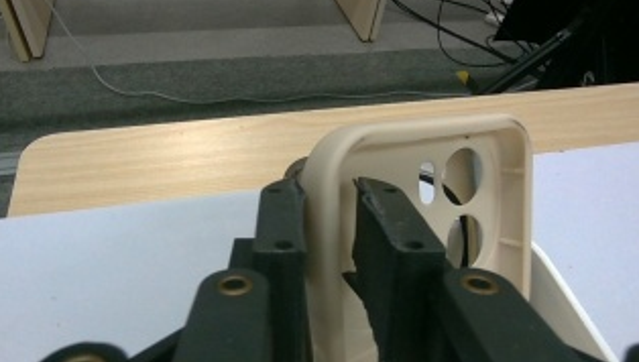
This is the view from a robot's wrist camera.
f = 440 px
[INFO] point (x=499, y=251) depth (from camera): 14.6 cm.
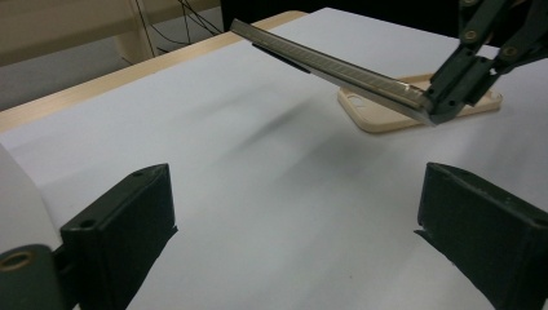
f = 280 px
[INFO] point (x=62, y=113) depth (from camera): 32.8 cm.
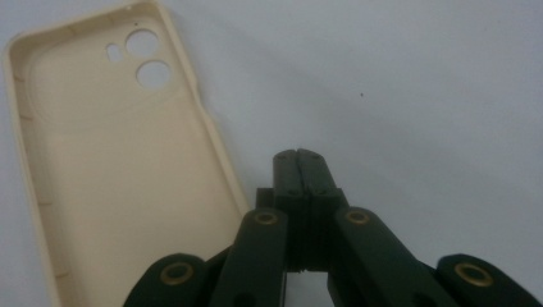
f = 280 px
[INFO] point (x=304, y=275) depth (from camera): 11.7 cm.
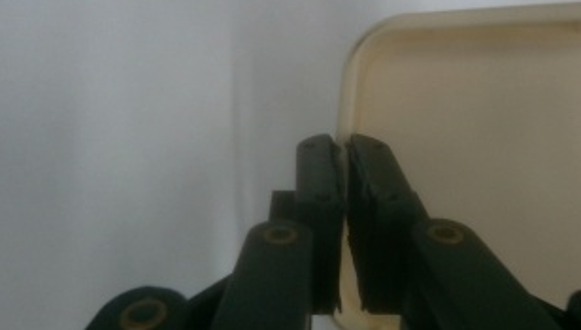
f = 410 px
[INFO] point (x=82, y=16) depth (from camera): 14.0 cm.
